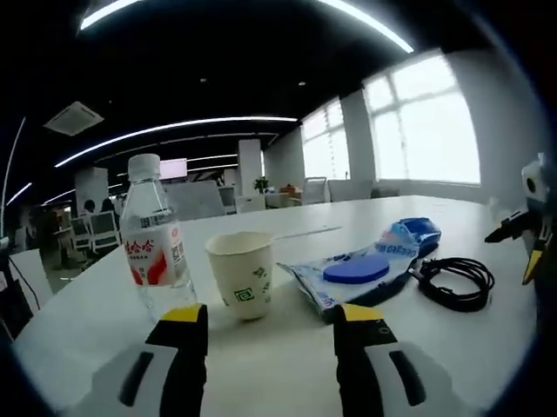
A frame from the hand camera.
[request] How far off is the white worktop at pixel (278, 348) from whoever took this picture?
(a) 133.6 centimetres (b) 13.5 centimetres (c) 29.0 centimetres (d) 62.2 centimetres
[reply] b
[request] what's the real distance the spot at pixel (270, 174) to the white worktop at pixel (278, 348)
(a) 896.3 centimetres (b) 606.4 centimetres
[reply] b
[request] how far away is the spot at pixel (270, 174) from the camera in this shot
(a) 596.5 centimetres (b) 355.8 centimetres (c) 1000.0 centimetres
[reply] a
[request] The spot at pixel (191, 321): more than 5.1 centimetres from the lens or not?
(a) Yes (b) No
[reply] a
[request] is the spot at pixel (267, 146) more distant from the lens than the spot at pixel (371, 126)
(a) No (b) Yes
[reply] b
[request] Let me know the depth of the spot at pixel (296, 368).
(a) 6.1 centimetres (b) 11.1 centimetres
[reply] b
